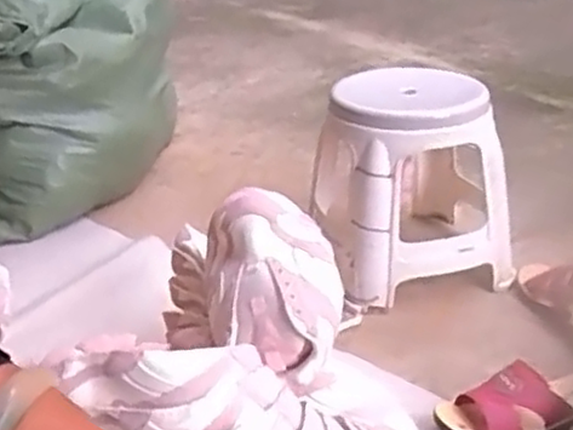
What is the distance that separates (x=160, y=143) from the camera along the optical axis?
1872 mm

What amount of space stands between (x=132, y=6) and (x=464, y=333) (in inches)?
36.34

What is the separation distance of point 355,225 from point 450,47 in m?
1.650

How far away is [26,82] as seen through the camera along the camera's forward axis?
1380mm

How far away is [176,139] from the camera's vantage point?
1976mm

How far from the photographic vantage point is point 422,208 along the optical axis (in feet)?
5.057

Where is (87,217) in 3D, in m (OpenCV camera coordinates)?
(-0.403, 0.005, 1.607)

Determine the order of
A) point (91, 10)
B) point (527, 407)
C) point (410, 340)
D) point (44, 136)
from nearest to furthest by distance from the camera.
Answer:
point (527, 407)
point (410, 340)
point (44, 136)
point (91, 10)

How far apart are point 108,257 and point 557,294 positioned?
2.567 feet

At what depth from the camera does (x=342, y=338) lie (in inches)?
47.43

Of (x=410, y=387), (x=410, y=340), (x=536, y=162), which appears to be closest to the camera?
(x=410, y=387)

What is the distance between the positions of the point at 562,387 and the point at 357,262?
1.162ft

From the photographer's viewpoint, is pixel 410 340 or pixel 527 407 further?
pixel 410 340

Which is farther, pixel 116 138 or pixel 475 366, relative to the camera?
pixel 116 138

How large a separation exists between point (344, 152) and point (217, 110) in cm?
87.0

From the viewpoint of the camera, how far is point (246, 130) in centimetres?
197.4

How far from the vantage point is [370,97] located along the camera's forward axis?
1230 mm

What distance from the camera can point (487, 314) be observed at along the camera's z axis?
123.0 centimetres

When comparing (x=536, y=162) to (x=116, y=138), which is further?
(x=536, y=162)

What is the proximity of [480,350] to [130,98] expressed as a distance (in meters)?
0.770

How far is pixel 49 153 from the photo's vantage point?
1448 mm

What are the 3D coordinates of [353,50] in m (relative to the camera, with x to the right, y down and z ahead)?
(0.218, -0.539, 2.600)

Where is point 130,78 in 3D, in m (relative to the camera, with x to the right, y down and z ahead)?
(-0.292, -0.255, 1.477)
